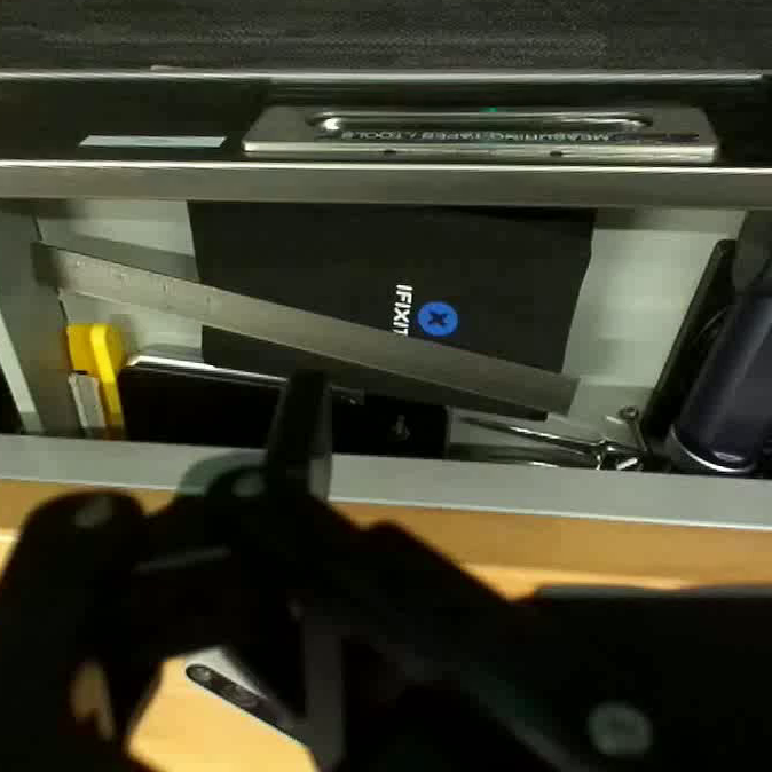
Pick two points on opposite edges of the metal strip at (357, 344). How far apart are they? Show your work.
Physical size: about 31.3 cm
Endpoints: (36, 263), (572, 399)
Apparent size = sqrt((572 - 36)^2 + (399 - 263)^2) = 553 px
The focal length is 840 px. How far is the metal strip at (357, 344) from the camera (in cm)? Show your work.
Distance = focal length * physical size / apparent size = 840 * 31.3 / 553 = 47.5 cm
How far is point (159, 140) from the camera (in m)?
0.394
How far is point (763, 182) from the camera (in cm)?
33.8
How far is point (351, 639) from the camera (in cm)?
9.3
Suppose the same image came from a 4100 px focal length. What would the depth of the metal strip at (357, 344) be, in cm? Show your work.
Distance = focal length * physical size / apparent size = 4100 * 31.3 / 553 = 232.1 cm
